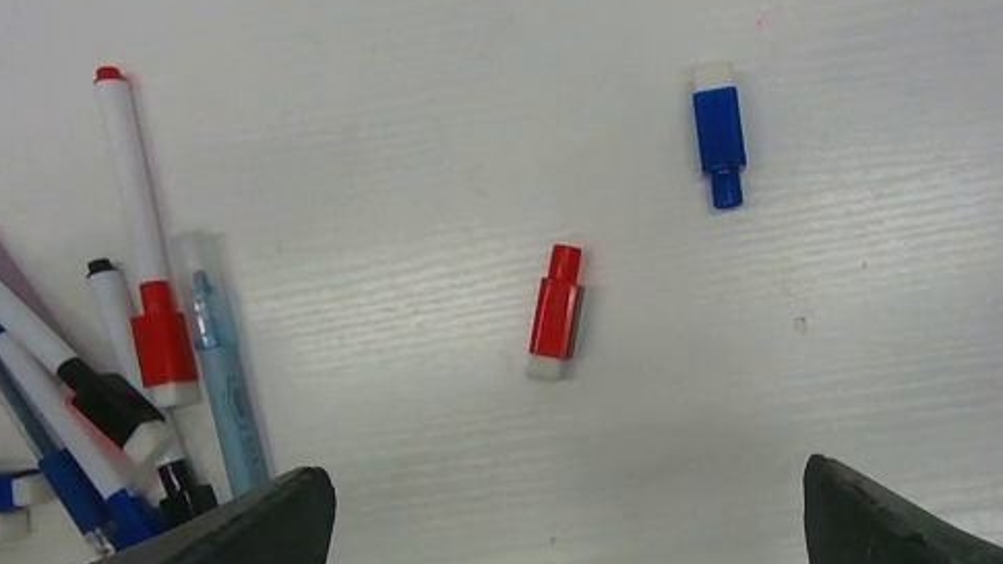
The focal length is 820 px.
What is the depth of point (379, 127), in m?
0.254
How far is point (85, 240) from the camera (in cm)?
26.9
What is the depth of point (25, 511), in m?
0.278
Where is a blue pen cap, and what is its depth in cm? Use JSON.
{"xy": [720, 135], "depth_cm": 23.3}
